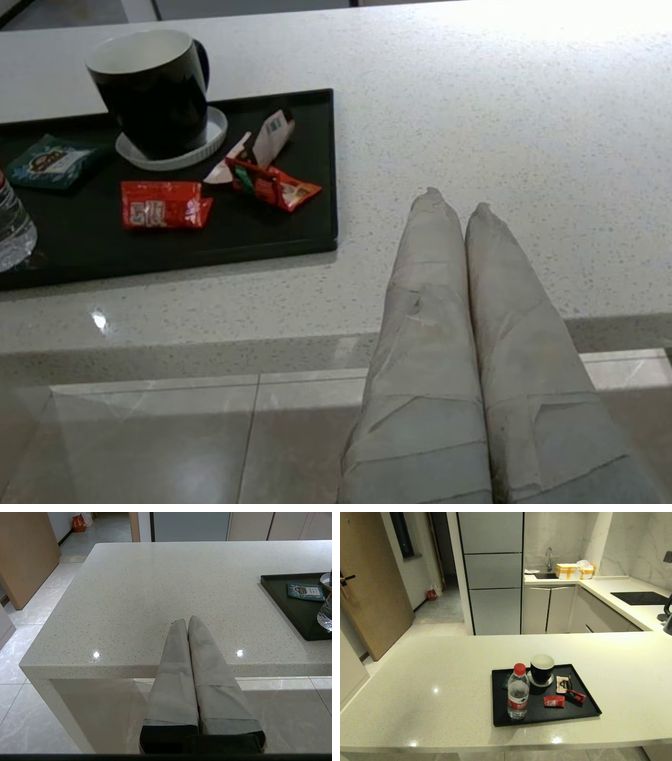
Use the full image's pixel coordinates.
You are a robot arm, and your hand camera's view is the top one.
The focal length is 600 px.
Q1. Does the black cup at pixel (152, 88) measure wider than 7.8 inches across? (Y/N)
A1. N

Q2. How far away from the viewer does the dark teal sachet at pixel (51, 162) sit in inches?
A2. I'd say 20.6 inches.

Q3. From where the camera stands, is the off-white speckled counter at pixel (602, 147) or the black kettle tray at pixel (51, 264) closer?
A3. Going with the black kettle tray.

